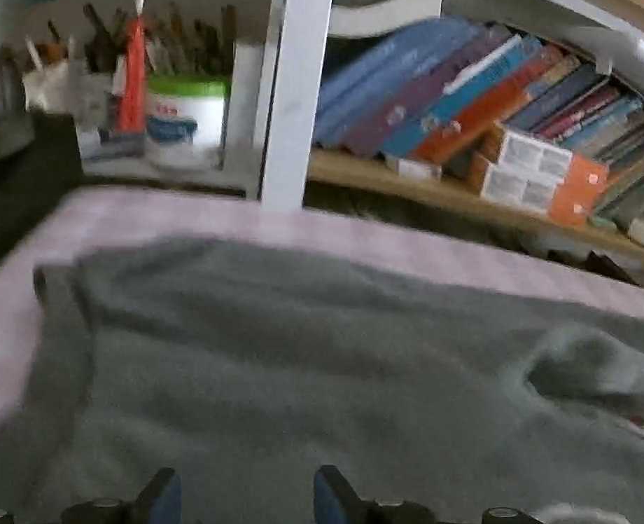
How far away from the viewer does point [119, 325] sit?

Looks like 25.5 cm.

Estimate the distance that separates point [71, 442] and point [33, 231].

It's about 26.3 cm.

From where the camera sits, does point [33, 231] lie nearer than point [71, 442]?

no

